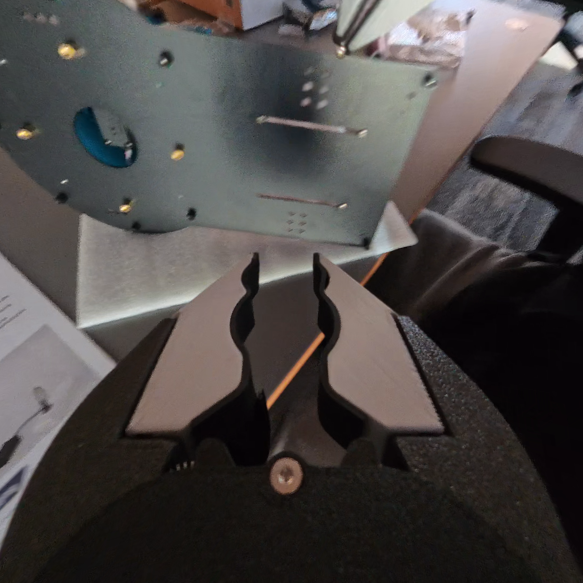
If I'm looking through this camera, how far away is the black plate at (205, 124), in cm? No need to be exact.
About 19 centimetres from the camera.
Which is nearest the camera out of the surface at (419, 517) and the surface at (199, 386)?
It looks like the surface at (419, 517) is nearer.
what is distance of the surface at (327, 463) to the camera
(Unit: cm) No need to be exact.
I'd estimate 27 centimetres.
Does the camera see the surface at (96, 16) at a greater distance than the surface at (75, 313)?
No
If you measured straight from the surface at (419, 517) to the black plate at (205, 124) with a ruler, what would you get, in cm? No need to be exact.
About 21 centimetres apart.
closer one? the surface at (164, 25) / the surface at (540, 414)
The surface at (164, 25), it seems.
